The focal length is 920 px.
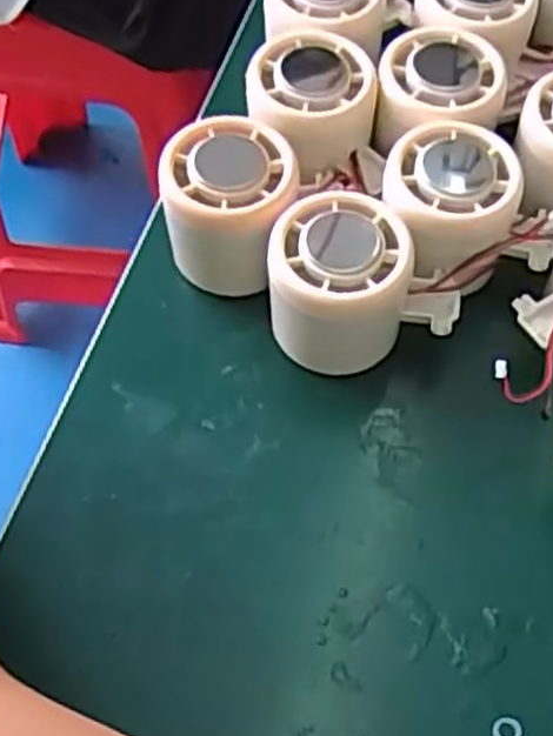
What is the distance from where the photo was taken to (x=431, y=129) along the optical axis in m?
0.382

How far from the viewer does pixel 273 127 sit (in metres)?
0.389

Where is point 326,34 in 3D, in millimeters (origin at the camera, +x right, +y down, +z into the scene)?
(22, -144, 409)

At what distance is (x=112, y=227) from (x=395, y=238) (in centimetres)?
112.9

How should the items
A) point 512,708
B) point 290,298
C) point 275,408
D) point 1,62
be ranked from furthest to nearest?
point 1,62, point 275,408, point 290,298, point 512,708

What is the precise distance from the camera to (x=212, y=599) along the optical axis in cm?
34.2

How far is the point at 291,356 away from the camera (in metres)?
0.389

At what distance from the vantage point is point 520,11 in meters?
0.420

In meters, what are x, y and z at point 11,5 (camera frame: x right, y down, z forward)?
(-0.222, -0.304, 0.814)

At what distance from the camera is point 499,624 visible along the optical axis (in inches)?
13.06

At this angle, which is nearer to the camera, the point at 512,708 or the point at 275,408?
the point at 512,708

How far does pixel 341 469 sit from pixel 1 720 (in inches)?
7.02

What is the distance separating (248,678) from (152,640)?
0.039 metres

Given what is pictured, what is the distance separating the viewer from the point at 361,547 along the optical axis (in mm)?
348

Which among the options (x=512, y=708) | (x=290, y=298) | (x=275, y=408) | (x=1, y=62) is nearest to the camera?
(x=512, y=708)

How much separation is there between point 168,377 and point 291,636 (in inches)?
4.70

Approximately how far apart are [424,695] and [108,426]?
162 millimetres

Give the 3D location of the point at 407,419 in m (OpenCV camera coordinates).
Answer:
(0.054, 0.021, 0.379)

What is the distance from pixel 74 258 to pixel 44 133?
1.450 feet

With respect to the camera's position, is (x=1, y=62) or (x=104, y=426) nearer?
(x=104, y=426)

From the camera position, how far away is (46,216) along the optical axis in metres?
1.459

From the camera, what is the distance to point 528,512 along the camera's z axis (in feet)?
1.172
